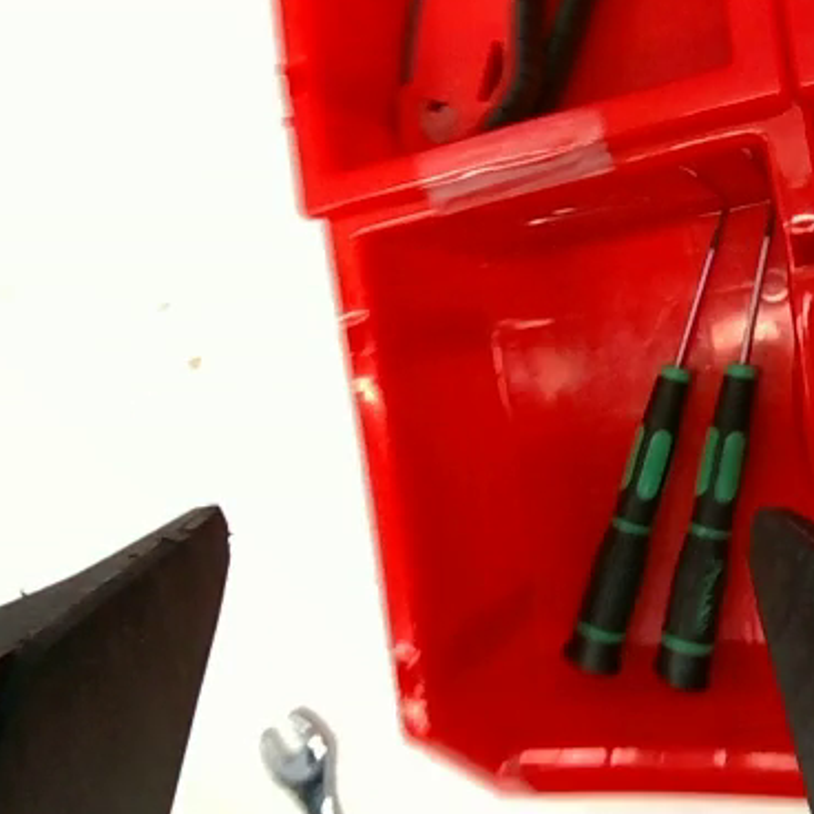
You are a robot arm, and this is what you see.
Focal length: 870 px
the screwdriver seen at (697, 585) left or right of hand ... right
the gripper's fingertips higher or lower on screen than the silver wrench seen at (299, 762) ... higher
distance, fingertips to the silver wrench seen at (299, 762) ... 230 mm
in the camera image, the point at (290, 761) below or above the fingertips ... below
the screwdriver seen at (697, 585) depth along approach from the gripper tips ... 47 mm
